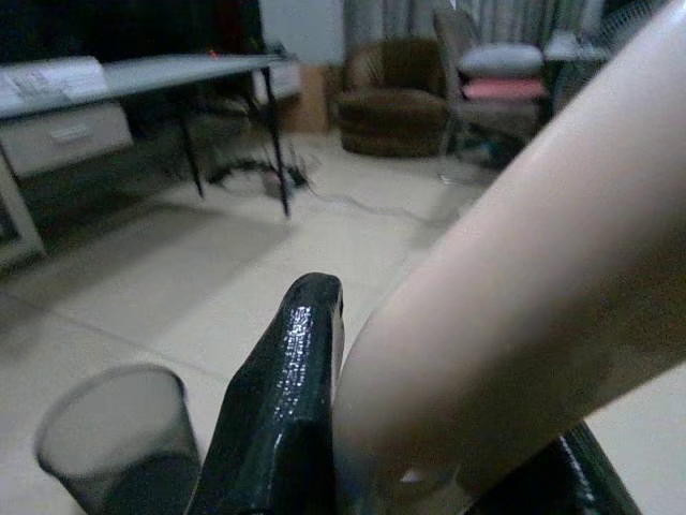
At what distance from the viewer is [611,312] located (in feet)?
0.210

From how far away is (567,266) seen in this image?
64mm

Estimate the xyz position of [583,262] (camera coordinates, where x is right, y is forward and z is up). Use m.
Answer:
(0.035, 0.063, -0.001)

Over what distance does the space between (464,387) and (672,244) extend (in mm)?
36

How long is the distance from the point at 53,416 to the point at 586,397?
965mm

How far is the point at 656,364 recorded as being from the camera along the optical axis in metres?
0.073

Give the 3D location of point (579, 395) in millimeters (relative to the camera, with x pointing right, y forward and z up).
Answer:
(41, 75, -24)

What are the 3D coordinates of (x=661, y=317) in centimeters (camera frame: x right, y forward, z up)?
(4.7, 6.3, -0.9)

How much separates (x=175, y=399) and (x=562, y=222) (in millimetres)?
930

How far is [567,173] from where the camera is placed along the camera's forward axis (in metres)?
0.064

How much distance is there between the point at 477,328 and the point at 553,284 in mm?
13

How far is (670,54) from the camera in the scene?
0.198 feet

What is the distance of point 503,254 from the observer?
0.069 metres

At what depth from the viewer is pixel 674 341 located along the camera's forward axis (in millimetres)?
67

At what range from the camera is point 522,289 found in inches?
2.64

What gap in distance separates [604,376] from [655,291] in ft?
0.064

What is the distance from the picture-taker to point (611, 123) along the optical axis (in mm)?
62
